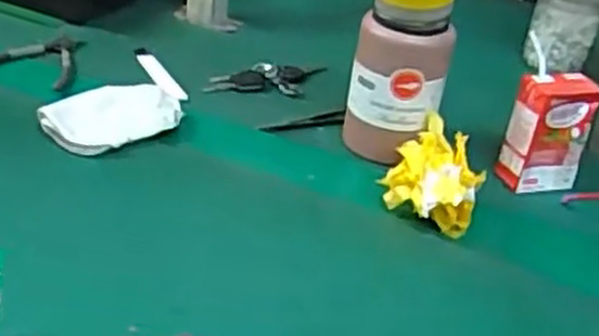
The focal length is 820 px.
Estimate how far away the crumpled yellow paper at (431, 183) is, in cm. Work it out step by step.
Opposite edges: (443, 119), (388, 209)
Real size ~ 9.5 cm
Size in pixels = sqrt((443 - 388)**2 + (209 - 119)**2) = 105 px
Depth = focal length * real size / size in pixels = 820 * 9.5 / 105 = 74.2 cm
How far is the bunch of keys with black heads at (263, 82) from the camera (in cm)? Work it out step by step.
Opposite edges: (203, 90), (324, 70)
Real size ~ 14.0 cm
Size in pixels = sqrt((324 - 203)**2 + (90 - 70)**2) = 123 px
Depth = focal length * real size / size in pixels = 820 * 14.0 / 123 = 93.3 cm
